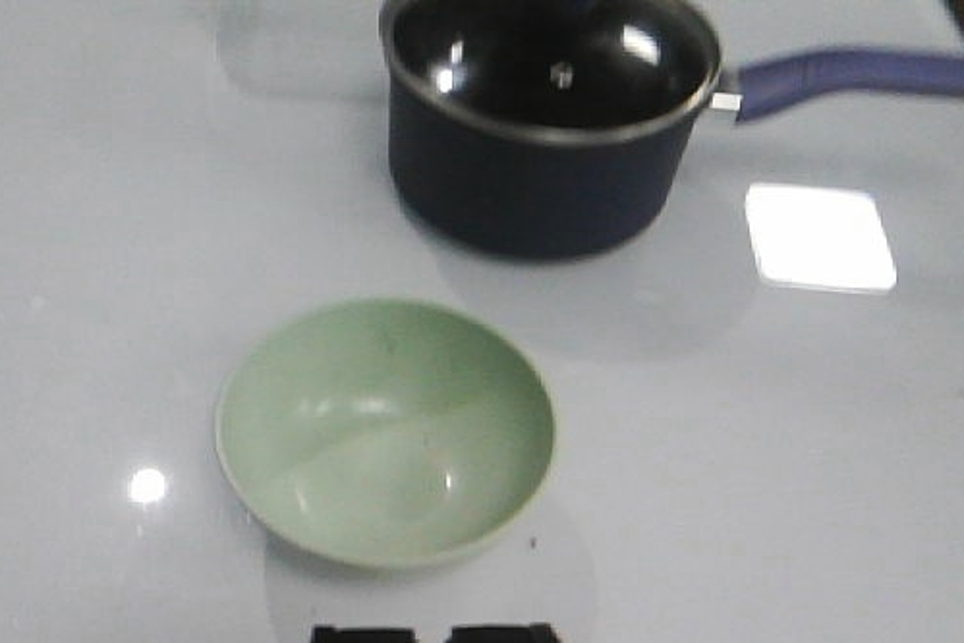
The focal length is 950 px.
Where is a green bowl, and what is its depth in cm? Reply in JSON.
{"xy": [385, 429], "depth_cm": 44.4}
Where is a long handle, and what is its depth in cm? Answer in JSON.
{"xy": [771, 85], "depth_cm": 48.7}
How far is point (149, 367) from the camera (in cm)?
45.4
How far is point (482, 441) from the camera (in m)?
0.420
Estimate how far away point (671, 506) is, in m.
0.429
